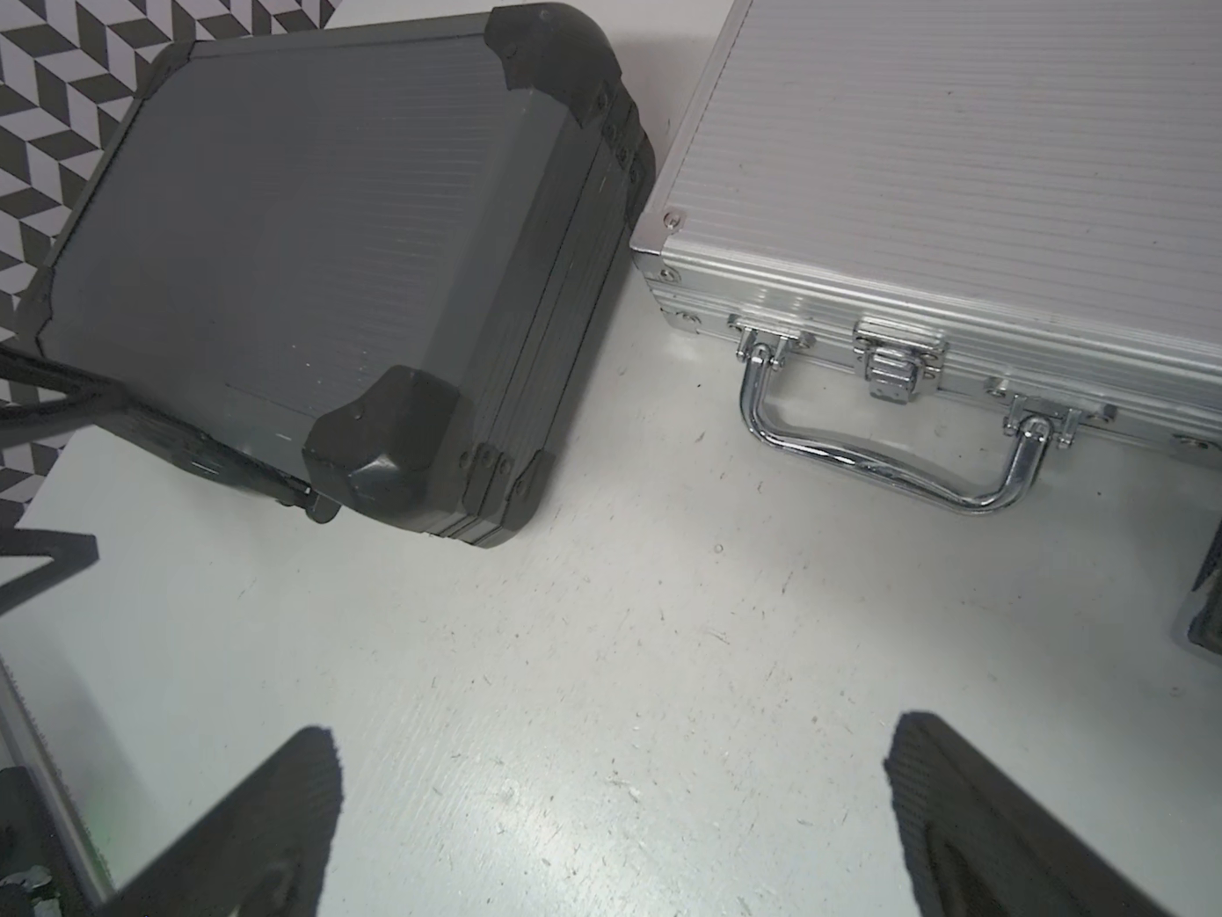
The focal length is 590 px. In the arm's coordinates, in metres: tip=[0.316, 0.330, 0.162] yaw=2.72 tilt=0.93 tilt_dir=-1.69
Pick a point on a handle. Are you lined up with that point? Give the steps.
Handle: pixel (1034, 428)
Where the gripper would land if it went straight down: (712, 708)
Offset right in the picture ≈ 0.116 m
Offset up in the picture ≈ 0.084 m
Picture right, in the arm's axes = (cos(yaw), sin(yaw)) = (cos(2.72), sin(2.72)) = (-0.912, 0.409)
Picture up, in the arm's axes = (-sin(yaw), cos(yaw)) = (-0.409, -0.912)
Move = offset right * picture right + offset up * picture up = 0.116 * (-0.912, 0.409) + 0.084 * (-0.409, -0.912) = (-0.140, -0.029) m
Goal = tip + move = (0.316, 0.330) + (-0.140, -0.029) = (0.176, 0.301) m
Distance to move = sqrt((-0.140)^2 + (-0.029)^2) = 0.143 m
Lined up (within 0.02 m)? 0.143 >= 0.02, so no
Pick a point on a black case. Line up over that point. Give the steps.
Black case: pixel (342, 242)
Where the gripper would land if it went straight down: (712, 708)
Offset right in the picture ≈ -0.119 m
Offset up in the picture ≈ 0.161 m
Picture right, in the arm's axes = (cos(yaw), sin(yaw)) = (cos(2.72), sin(2.72)) = (-0.912, 0.409)
Picture up, in the arm's axes = (-sin(yaw), cos(yaw)) = (-0.409, -0.912)
Move = offset right * picture right + offset up * picture up = -0.119 * (-0.912, 0.409) + 0.161 * (-0.409, -0.912) = (0.043, -0.196) m
Goal = tip + move = (0.316, 0.330) + (0.043, -0.196) = (0.359, 0.134) m
Distance to move = sqrt(0.043^2 + (-0.196)^2) = 0.201 m
Lined up before the move (within 0.02 m)? 0.201 >= 0.02, so no
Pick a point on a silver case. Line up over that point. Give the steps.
Silver case: pixel (1028, 132)
Where the gripper would land if it went straight down: (712, 708)
Offset right in the picture ≈ 0.120 m
Offset up in the picture ≈ 0.157 m
Picture right, in the arm's axes = (cos(yaw), sin(yaw)) = (cos(2.72), sin(2.72)) = (-0.912, 0.409)
Picture up, in the arm's axes = (-sin(yaw), cos(yaw)) = (-0.409, -0.912)
Move = offset right * picture right + offset up * picture up = 0.120 * (-0.912, 0.409) + 0.157 * (-0.409, -0.912) = (-0.174, -0.094) m
Goal = tip + move = (0.316, 0.330) + (-0.174, -0.094) = (0.142, 0.236) m
Distance to move = sqrt((-0.174)^2 + (-0.094)^2) = 0.198 m
Lined up before the move (within 0.02 m)? 0.198 >= 0.02, so no
